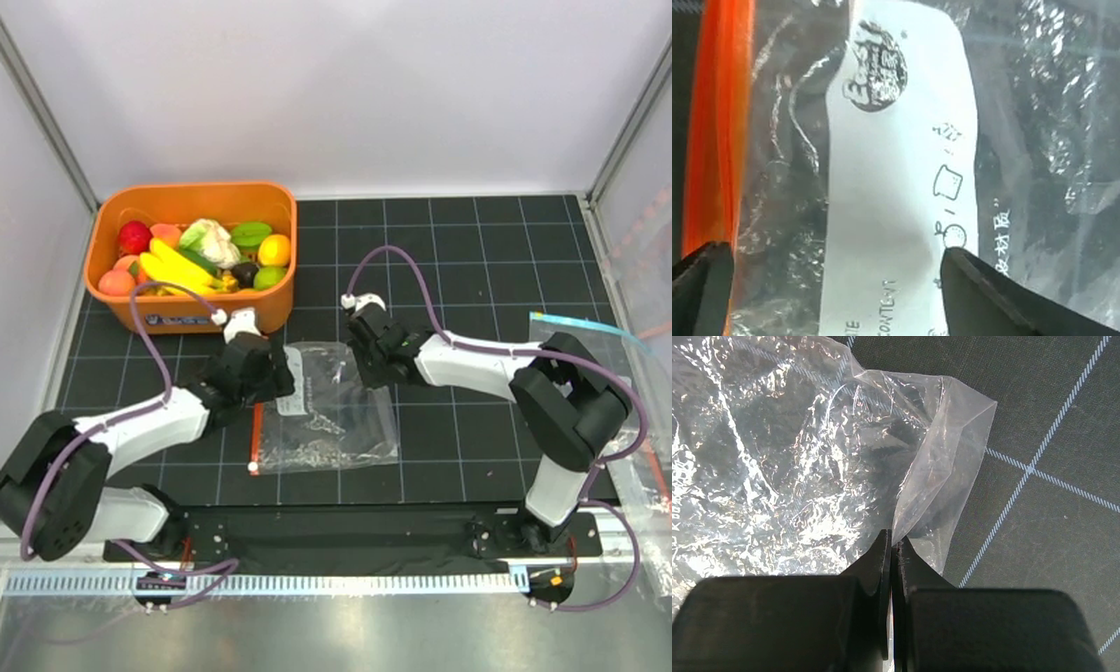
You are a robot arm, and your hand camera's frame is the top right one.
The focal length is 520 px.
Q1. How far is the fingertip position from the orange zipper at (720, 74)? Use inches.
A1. Around 2.6in.

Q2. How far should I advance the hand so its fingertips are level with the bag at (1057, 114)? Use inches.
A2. Around 2.8in.

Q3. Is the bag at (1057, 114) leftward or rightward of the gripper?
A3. Right.

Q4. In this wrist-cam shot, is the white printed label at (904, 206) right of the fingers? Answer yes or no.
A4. Yes.

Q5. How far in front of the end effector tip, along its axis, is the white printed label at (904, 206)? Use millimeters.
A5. Around 19mm.

